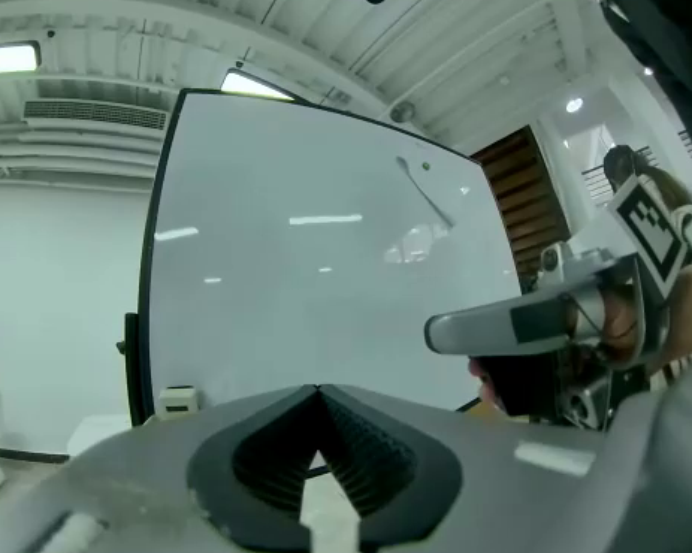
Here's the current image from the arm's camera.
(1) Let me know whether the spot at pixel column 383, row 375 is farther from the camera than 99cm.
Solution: no
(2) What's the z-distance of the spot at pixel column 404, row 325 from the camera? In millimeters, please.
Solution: 516mm
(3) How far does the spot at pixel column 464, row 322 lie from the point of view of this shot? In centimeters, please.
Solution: 11.9cm
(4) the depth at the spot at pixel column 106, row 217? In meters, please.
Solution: 1.397m
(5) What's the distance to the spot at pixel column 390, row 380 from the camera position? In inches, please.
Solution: 18.4in
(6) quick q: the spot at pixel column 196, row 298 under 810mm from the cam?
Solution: yes
